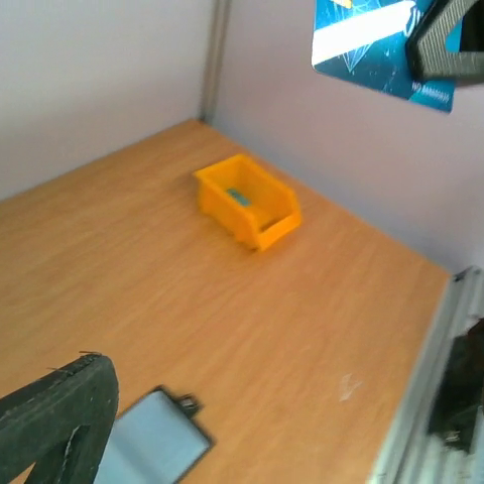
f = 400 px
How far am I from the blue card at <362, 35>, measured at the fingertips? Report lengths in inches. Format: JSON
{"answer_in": 4.7}

